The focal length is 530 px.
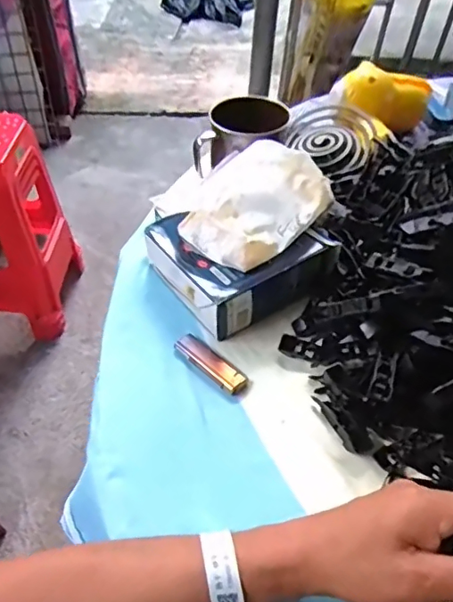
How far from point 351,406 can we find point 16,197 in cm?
130.9

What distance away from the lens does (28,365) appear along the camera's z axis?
1664 mm

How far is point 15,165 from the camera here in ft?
4.816

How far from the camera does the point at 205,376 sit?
0.503 metres

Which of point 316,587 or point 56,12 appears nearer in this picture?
point 316,587

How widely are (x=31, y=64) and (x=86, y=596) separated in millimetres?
2606

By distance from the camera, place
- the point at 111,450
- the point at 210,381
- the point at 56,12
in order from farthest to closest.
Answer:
the point at 56,12 > the point at 210,381 > the point at 111,450

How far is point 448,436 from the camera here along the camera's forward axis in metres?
0.456

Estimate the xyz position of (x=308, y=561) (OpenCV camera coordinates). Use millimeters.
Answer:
(51, 161, 310)

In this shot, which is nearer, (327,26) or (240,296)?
(240,296)

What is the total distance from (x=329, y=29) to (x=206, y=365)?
85.13 inches

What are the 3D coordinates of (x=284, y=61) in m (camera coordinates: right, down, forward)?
(0.255, -1.077, 2.695)

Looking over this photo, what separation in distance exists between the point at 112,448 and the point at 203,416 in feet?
0.284

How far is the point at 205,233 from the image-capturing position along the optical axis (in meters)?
0.528

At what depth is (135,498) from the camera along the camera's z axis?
41.5 cm

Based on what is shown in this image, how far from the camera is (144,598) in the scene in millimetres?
308

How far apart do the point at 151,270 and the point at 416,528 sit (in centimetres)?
39.2

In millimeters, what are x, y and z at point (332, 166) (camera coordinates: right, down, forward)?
(131, -165, 726)

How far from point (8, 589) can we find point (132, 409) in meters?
0.193

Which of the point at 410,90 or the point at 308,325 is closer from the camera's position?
the point at 308,325

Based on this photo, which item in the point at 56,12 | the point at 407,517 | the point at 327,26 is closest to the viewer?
the point at 407,517

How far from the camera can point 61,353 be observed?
1644 millimetres

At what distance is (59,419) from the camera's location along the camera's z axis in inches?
57.89
